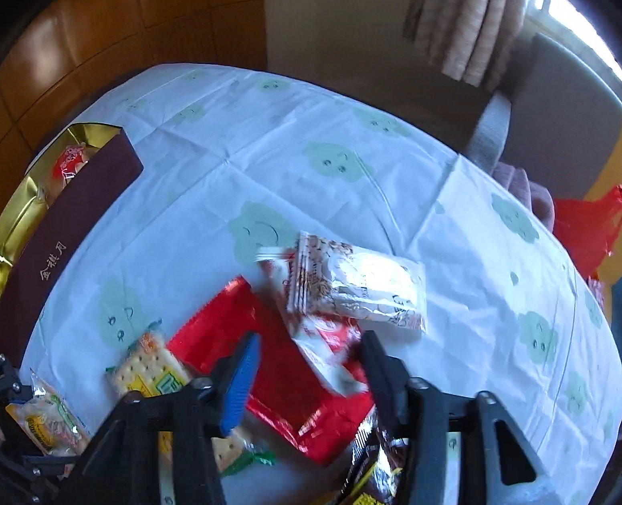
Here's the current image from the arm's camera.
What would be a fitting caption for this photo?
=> Black gripper jaws reach toward wrapped snacks on a round, cloth-covered table.
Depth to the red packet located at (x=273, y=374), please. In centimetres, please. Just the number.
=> 11.4
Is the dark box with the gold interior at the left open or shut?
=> Open
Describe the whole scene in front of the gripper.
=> A round table covered with a pale cloth printed with green cartoon faces holds several wrapped snacks in red, white, clear and dark packaging. A dark box with a shiny gold interior sits at the left, and black gripper parts reach in from the bottom. Behind the table are a grey upholstered chair, a curtain and a brown panelled surface.
